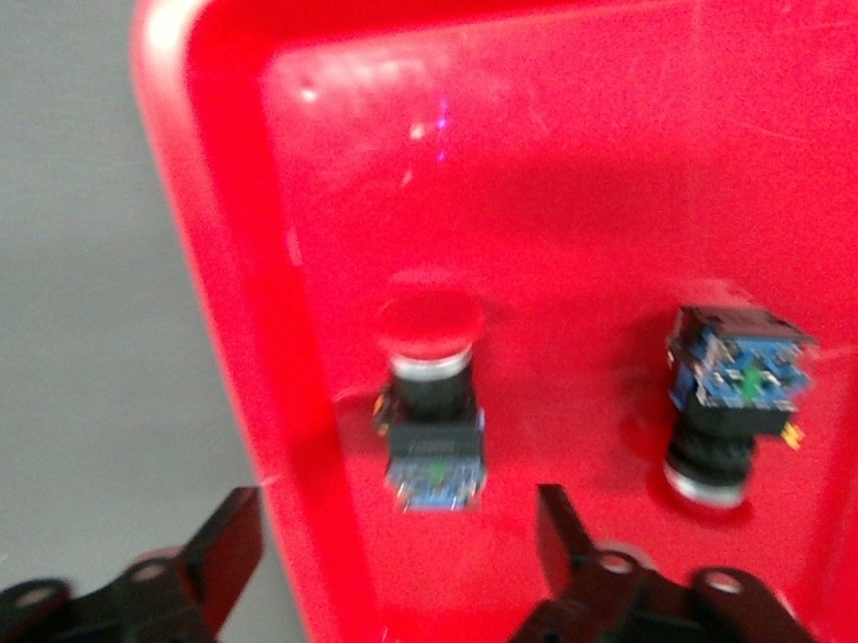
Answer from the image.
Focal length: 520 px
<question>What is the lateral distance, with direction, from the gripper tips to the red tray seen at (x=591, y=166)? (in mm) Just the number. Use signs: + is right.</question>
<answer>+63</answer>
<question>In the gripper's camera frame: up or down to point at the red tray?</question>
<answer>up</answer>
<question>how far do the fingers have to go forward to get to the red tray
(in mm) Just the number.</question>
<answer>19</answer>
